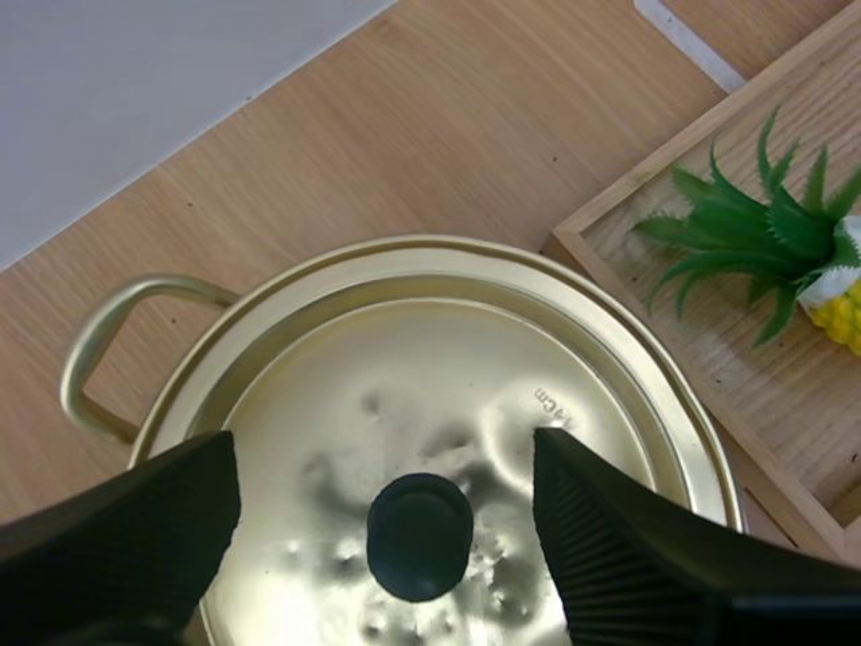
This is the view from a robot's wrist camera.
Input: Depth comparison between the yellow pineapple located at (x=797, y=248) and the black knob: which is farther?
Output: That's the yellow pineapple.
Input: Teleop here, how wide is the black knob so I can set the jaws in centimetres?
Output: 2.4 cm, roughly.
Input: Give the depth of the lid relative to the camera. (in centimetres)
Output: The camera is 15.8 cm from the lid.
